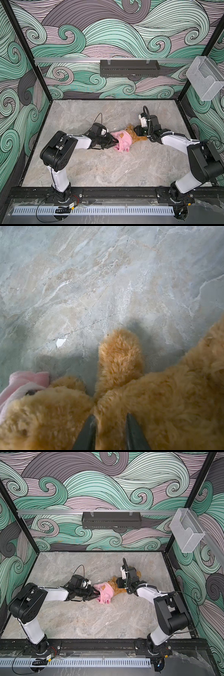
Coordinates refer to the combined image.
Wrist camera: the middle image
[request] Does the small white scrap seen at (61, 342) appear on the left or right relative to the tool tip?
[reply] left
